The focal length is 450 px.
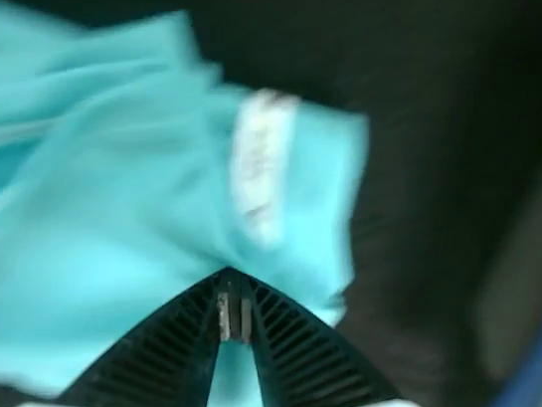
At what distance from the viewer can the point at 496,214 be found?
0.14 m

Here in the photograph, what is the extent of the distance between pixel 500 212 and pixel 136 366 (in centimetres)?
11.4

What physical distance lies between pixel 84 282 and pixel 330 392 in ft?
0.28

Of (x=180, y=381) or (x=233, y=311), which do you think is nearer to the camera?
(x=180, y=381)

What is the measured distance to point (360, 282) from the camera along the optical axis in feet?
0.47

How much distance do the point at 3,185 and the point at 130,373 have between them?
0.07 meters

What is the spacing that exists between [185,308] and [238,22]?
7.8cm

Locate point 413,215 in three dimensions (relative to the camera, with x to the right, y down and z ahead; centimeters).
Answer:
(4.4, 0.4, 13.9)

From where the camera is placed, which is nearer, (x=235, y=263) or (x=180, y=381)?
(x=180, y=381)

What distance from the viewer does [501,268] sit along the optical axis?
144 mm

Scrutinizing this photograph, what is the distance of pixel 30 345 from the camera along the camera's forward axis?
136 mm

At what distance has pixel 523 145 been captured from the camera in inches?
5.32

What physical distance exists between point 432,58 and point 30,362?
14.9cm

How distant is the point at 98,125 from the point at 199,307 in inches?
2.30

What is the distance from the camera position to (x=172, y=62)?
0.406ft

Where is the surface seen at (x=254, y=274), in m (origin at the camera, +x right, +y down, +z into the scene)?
(-0.005, 0.022, 0.136)

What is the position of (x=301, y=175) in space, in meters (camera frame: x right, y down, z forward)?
(0.009, -0.008, 0.130)

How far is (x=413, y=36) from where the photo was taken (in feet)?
0.41

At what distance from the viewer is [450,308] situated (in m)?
0.15

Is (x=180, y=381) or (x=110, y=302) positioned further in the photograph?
(x=110, y=302)

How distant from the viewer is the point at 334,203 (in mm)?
133
